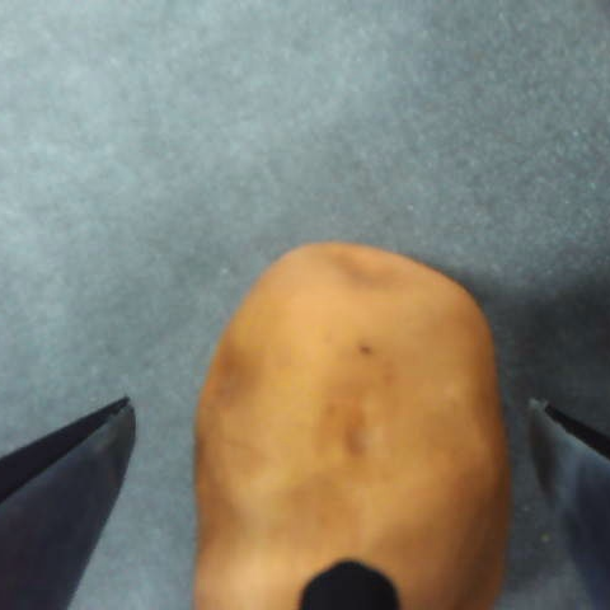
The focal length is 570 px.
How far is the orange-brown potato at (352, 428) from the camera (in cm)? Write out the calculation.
Physical size ≈ 5.6 cm
Edges: (352, 244), (352, 558)
Apparent size = 558 − 244 = 314 px
Depth = focal length × physical size ÷ apparent size = 570 × 5.6 ÷ 314 = 10.2 cm
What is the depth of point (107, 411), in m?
0.12
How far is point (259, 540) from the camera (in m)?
0.09
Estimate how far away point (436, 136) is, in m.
0.16
